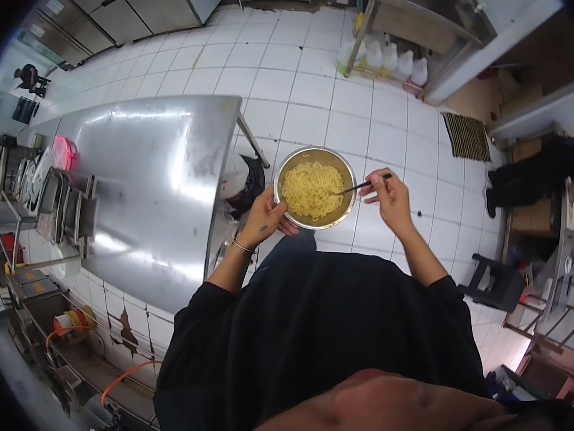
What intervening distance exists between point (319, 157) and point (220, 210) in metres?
0.604

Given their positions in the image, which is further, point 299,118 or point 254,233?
point 299,118

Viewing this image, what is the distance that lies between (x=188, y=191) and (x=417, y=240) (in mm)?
575

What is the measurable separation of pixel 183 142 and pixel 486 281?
84.12 inches

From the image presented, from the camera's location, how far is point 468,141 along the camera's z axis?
4.316 ft

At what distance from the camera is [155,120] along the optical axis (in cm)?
58.9

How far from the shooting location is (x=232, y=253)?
0.394 m

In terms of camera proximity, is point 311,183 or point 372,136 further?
point 372,136

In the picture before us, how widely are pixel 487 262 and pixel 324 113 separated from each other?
5.969 feet

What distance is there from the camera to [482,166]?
4.173ft

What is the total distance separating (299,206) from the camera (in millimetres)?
491

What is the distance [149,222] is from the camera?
1.930ft

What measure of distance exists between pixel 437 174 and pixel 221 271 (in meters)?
1.620

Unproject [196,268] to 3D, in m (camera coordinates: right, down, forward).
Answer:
(-0.258, 0.149, 0.577)

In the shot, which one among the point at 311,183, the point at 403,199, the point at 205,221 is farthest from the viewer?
the point at 205,221

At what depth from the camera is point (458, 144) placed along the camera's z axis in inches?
51.91

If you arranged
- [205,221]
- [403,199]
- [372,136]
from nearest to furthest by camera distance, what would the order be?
[403,199] < [205,221] < [372,136]

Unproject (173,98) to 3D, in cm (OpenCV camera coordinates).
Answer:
(-39.1, -39.1, 59.7)

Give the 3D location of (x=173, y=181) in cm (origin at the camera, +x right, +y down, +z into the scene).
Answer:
(-33.4, -9.9, 58.3)

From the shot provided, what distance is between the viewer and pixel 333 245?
4.270ft

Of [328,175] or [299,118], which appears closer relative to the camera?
[328,175]

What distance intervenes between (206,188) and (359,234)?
1100 millimetres

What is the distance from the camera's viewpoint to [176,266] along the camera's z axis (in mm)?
576
